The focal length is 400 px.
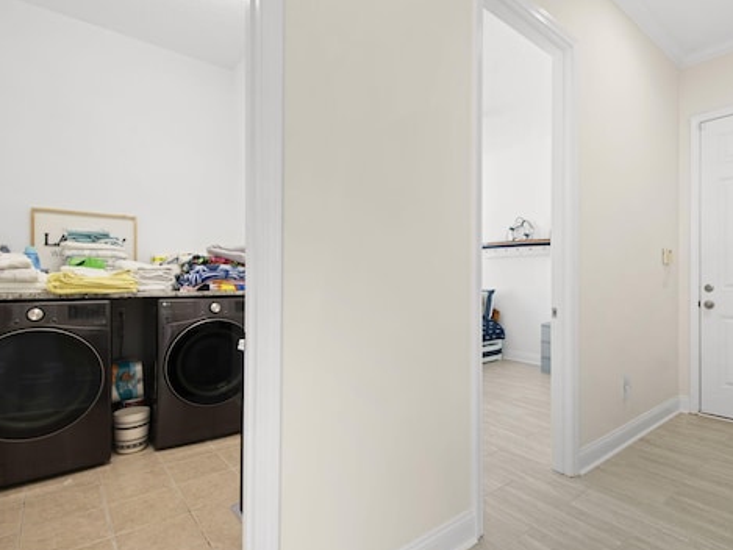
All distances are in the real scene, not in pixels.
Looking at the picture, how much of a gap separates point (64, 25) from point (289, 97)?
2.84m

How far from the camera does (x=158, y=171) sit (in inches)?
129

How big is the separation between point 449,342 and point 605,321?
1.35 metres

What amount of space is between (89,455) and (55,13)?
2897 mm

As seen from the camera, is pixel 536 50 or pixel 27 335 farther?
pixel 536 50

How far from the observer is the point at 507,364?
488 centimetres

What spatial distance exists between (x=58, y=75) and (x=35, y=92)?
19 centimetres

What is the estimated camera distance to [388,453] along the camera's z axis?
136 centimetres

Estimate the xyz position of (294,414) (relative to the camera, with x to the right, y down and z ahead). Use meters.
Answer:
(-0.20, 0.41, 1.18)

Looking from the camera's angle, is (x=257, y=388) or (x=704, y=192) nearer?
(x=257, y=388)

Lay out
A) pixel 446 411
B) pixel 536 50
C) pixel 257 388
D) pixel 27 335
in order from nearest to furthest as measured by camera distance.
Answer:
pixel 257 388 → pixel 446 411 → pixel 27 335 → pixel 536 50

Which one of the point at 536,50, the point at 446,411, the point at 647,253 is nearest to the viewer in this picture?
the point at 446,411

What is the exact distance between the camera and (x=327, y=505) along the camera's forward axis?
4.04 feet

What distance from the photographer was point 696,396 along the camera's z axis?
9.72 feet

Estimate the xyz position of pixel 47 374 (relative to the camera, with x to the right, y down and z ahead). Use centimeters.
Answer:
(-165, 52, 224)

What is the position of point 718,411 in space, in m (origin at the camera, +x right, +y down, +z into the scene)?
(2.74, 1.06, 2.85)

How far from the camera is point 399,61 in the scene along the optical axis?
4.60ft

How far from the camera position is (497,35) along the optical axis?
303 centimetres

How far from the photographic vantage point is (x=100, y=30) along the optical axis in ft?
10.1

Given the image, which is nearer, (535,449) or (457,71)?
(457,71)

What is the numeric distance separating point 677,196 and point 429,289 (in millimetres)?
2861

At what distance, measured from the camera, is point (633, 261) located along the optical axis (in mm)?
2549

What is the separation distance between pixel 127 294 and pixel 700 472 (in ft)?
11.1
